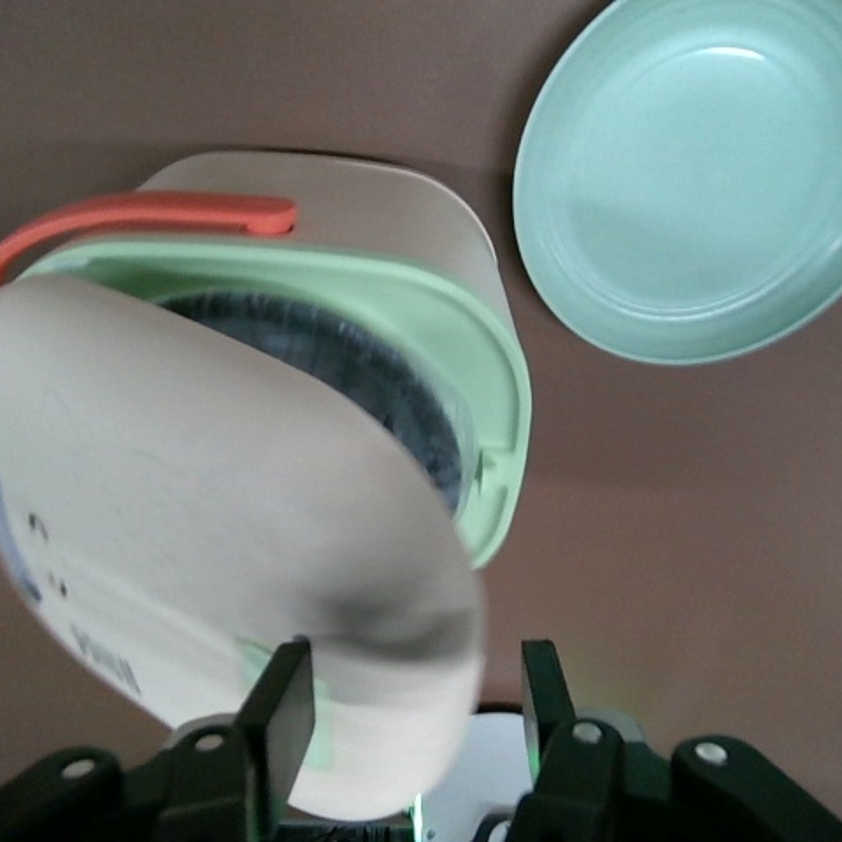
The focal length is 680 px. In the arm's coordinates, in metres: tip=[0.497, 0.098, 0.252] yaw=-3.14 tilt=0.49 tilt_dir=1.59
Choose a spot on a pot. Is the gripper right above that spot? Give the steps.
Pot: at (356, 369)
Where the gripper would land: (423, 653)
Error right in the picture ≈ -0.023 m
Error up in the picture ≈ 0.021 m
Picture right, in the arm's axes = (cos(yaw), sin(yaw)) = (cos(-3.14), sin(-3.14)) = (-1.000, -0.002)
Picture up, in the arm's axes = (-sin(yaw), cos(yaw)) = (0.002, -1.000)
Move = error right × picture right + error up × picture up = -0.023 × (-1.000, -0.002) + 0.021 × (0.002, -1.000) = (0.023, -0.021) m
New position = tip + move = (0.497, 0.098) + (0.023, -0.021) = (0.520, 0.077) m
Length of the move = √(0.023² + (-0.021)²) = 0.031 m
Lined up (within 0.02 m)? 0.031 ≥ 0.02, so no
